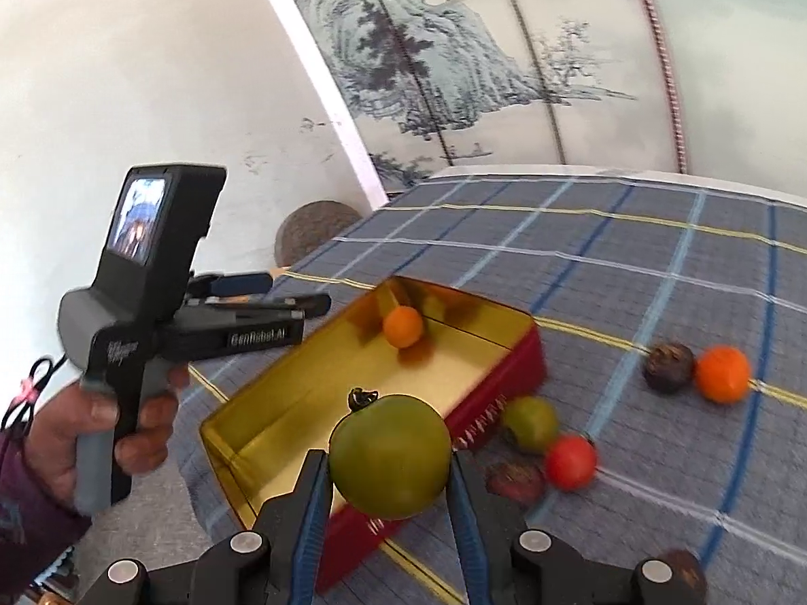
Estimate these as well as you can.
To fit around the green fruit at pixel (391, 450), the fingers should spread 0.033 meters.
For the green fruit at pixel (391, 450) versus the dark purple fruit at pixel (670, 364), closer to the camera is the green fruit.
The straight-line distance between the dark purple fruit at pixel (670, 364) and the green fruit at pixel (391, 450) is 0.222 meters.
